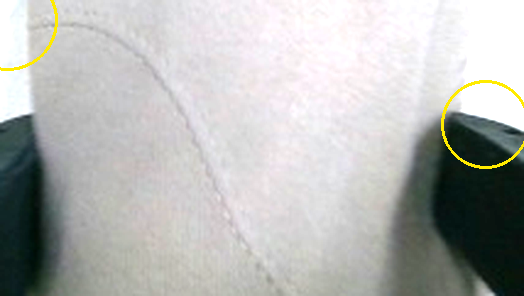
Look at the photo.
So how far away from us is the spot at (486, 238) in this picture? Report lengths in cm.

Roughly 8.7 centimetres from the viewpoint.

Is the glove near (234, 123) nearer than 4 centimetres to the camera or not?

No

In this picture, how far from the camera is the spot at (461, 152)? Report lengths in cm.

Depth: 9.2 centimetres.

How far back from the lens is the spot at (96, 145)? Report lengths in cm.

The depth is 8.6 centimetres.

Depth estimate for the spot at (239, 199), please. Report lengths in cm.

8.7 centimetres.

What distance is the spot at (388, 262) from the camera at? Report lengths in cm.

It's about 9.2 centimetres away.

